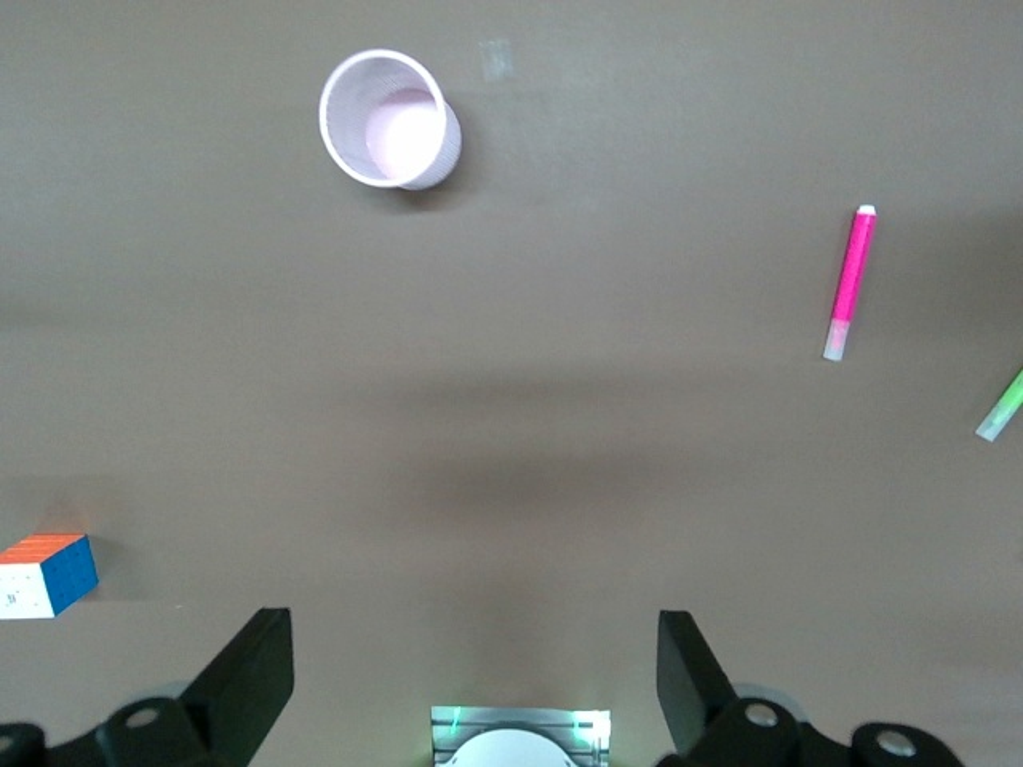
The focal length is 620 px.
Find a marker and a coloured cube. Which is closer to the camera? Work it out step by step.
Marker: at (857, 248), depth ≈ 51.2 cm
Coloured cube: at (48, 571), depth ≈ 59.8 cm
Comparison: 51.2 < 59.8
Closer: marker
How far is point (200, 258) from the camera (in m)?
0.56
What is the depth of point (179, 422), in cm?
60.2
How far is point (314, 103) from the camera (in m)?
0.52
